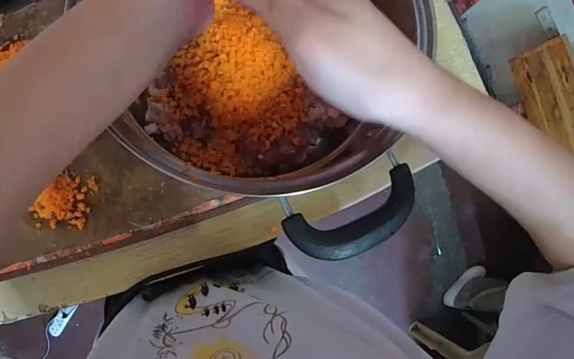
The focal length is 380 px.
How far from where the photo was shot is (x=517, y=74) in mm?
1278

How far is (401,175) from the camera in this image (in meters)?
0.24

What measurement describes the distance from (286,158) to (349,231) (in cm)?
13.5

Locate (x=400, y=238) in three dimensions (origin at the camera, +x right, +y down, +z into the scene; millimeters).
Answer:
(480, 249, 1518)

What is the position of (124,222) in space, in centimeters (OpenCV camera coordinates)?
(-15.5, 4.5, 33.7)

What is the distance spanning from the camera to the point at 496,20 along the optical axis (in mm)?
1392

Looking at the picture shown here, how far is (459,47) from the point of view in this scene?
0.43 meters

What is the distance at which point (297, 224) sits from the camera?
228 mm

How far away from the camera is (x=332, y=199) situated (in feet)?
1.26

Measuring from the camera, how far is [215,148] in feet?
1.12

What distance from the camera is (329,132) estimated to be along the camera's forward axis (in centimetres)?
38.2

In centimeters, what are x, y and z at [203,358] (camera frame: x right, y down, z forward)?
(-5.3, 12.8, 24.0)

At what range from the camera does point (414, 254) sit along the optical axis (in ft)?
4.94
